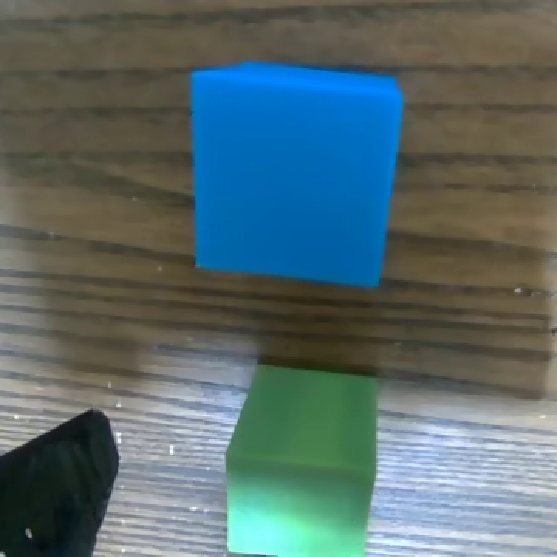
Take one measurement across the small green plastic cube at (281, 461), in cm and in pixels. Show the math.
Physical size ~ 2.6 cm
Endpoints: (226, 461), (376, 461)
Size in the image = 376 - 226 = 150 px
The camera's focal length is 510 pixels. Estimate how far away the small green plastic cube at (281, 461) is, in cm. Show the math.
Depth = focal length * physical size / size in the image = 510 * 2.6 / 150 = 8.8 cm
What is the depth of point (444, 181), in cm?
9.1
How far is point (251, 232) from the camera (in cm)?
7.0
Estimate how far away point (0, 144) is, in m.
0.095
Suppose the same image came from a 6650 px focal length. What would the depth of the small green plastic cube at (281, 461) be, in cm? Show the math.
Depth = focal length * physical size / size in the image = 6650 * 2.6 / 150 = 115.3 cm
